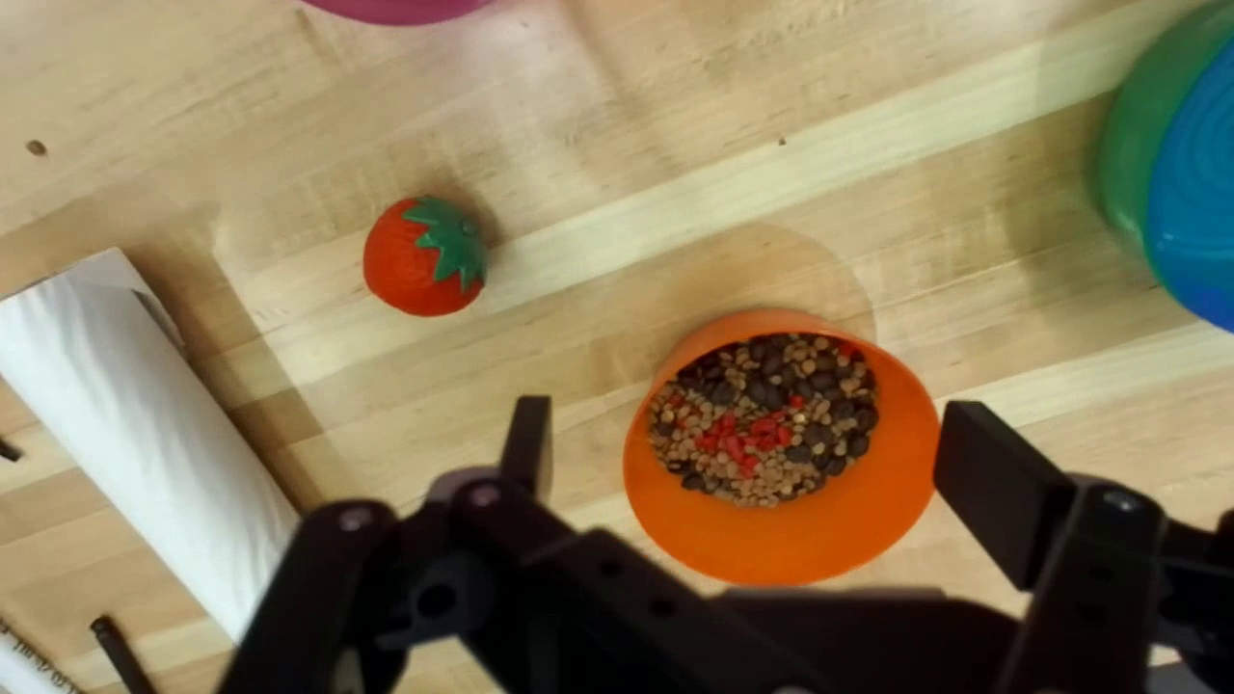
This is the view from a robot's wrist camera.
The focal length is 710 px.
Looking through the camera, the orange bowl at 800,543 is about 12.2 in away.
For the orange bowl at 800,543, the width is 4.5 in.
